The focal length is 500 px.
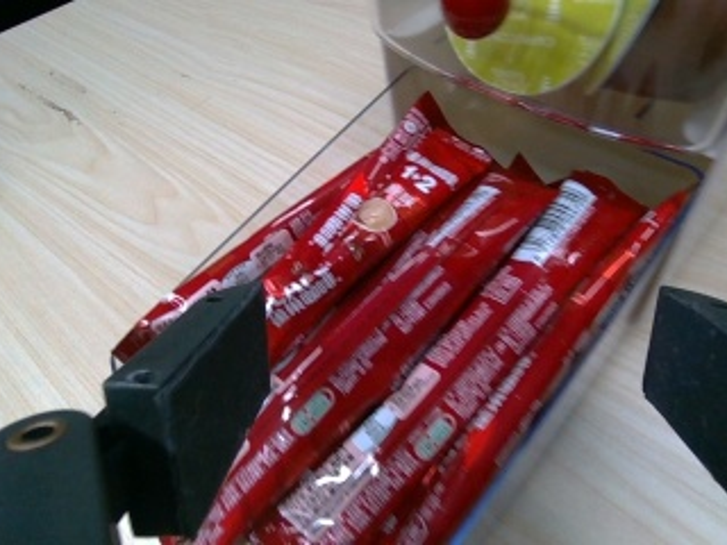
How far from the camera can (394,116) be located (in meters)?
0.200

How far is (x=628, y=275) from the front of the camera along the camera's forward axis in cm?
13.4

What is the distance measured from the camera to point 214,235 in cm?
27.9

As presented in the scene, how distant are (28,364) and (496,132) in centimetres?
23.8

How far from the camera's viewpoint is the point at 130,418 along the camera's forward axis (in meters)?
0.063

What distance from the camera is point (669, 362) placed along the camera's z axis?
3.29 inches

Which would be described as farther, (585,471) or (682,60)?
(585,471)

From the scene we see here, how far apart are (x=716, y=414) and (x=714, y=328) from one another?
14mm

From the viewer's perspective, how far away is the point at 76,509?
49 millimetres

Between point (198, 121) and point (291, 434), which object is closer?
point (291, 434)

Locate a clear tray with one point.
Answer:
[569, 362]

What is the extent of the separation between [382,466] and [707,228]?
205 millimetres

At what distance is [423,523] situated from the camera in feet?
0.384

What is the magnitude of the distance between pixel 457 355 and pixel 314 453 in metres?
0.047

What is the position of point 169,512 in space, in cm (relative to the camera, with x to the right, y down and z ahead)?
(-2.5, 3.1, 6.7)

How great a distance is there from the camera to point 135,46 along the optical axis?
43.4 centimetres

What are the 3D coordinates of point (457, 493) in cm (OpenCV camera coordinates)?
(2.3, 5.4, 11.8)

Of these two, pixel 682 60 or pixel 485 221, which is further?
pixel 485 221
